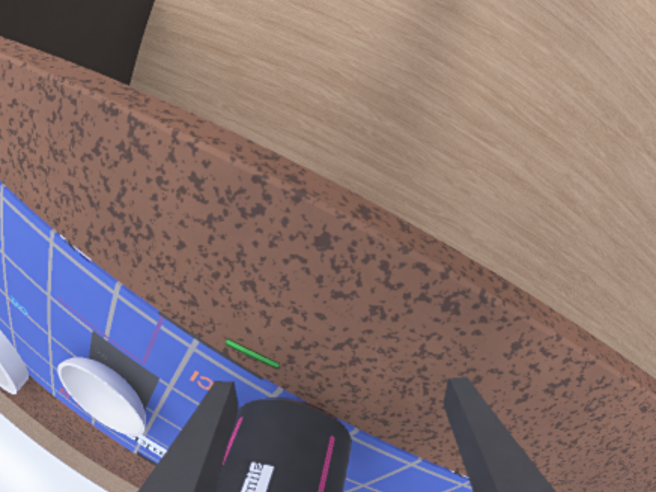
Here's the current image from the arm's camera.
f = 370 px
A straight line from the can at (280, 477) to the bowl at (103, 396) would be 18.6 cm long.
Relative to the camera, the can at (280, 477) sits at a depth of 14.6 cm.
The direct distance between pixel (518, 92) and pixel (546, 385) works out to 69.6 cm.
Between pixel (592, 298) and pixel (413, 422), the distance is 95.7 cm.
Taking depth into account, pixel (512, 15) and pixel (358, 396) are 76.7 cm apart.
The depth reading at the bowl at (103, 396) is 24.0 cm.
